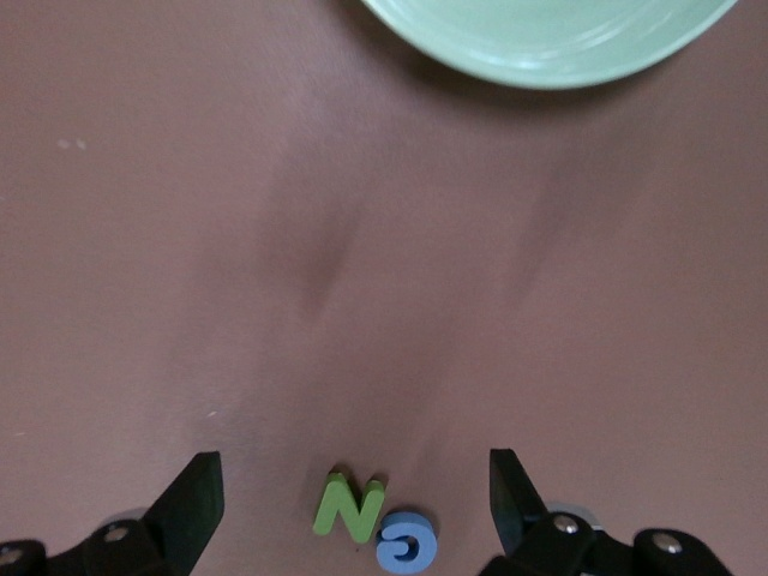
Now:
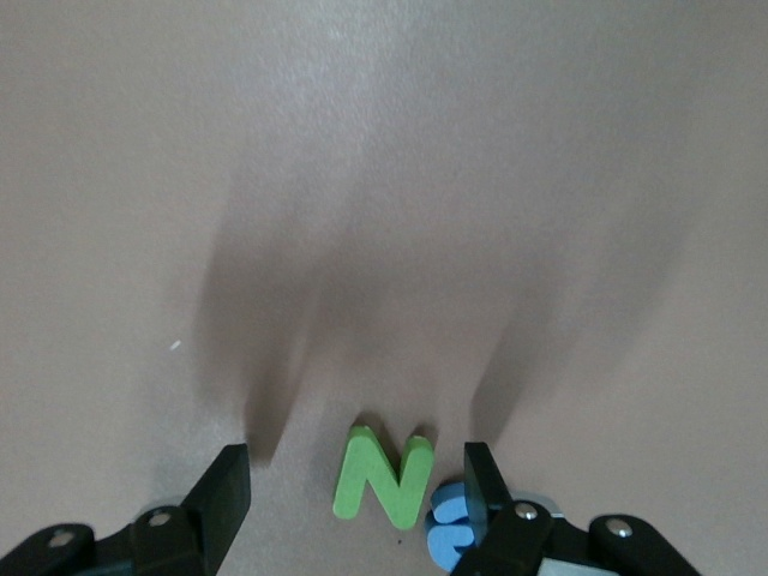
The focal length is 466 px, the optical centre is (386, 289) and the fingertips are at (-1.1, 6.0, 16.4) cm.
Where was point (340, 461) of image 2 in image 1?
[320, 496]
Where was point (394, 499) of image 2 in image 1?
[355, 522]
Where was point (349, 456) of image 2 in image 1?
[327, 493]
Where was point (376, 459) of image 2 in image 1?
[345, 495]
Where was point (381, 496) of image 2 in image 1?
[346, 520]
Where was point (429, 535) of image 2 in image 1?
[377, 547]
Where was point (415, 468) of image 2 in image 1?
[371, 502]
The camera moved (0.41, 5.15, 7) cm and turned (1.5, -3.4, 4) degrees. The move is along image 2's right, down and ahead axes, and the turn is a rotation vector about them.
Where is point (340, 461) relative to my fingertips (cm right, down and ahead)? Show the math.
In image 1: (320, 496)
Lens distortion: small
Corrected for the turn = (320, 496) rotated by (-1.5, 3.4, -4) degrees = (362, 513)
Shift in y = 513 - 461 = 52 px
Pixels from centre = 513 - 289 = 224 px
Depth = (focal length * move down - pixels from centre * move ahead) / shift = (466 * 5.15 - 224 * 7) / 52 = (2399.9 - 1568) / 52 = 831.9 / 52 = 16.0 cm
Right of the camera = (x - centre x) * depth / focal length = (340 - 386) * 16.0 / 466 = -1.6 cm
Down from the camera = (y - centre y) * depth / focal length = (461 - 289) * 16.0 / 466 = 5.9 cm
From the fingertips = (right, down, depth) - fingertips = (-1.6, 5.9, 16.0) - (-1.1, 6.0, 16.4) = (-0.5, -0.1, -0.4) cm
Between the fingers? yes
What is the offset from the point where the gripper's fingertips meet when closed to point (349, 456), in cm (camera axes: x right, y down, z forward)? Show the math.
In image 1: (327, 493)
Lens distortion: small
Corrected for the turn = (327, 493) rotated by (-1.5, 3.4, -4) degrees = (369, 509)
Shift in y = 509 - 456 = 53 px
Pixels from centre = 509 - 289 = 220 px
Depth = (focal length * move down - pixels from centre * move ahead) / shift = (466 * 5.15 - 220 * 7) / 53 = (2399.9 - 1540) / 53 = 859.9 / 53 = 16.2 cm
Right of the camera = (x - centre x) * depth / focal length = (349 - 386) * 16.2 / 466 = -1.3 cm
Down from the camera = (y - centre y) * depth / focal length = (456 - 289) * 16.2 / 466 = 5.8 cm
From the fingertips = (right, down, depth) - fingertips = (-1.3, 5.8, 16.2) - (-1.1, 6.0, 16.4) = (-0.2, -0.2, -0.2) cm
Between the fingers? yes
